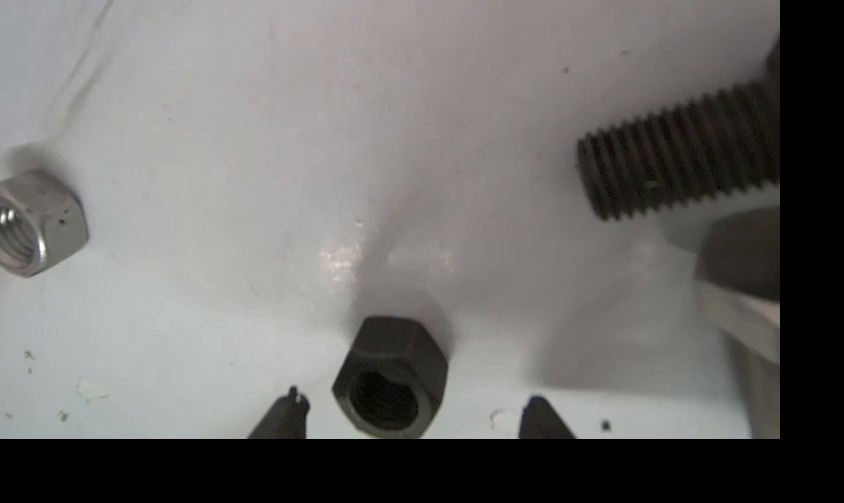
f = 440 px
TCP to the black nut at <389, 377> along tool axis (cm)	0.6
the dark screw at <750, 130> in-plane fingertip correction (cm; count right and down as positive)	[+4.9, -6.4]
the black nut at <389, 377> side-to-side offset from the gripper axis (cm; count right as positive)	-0.3
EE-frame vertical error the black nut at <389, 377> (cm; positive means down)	-0.5
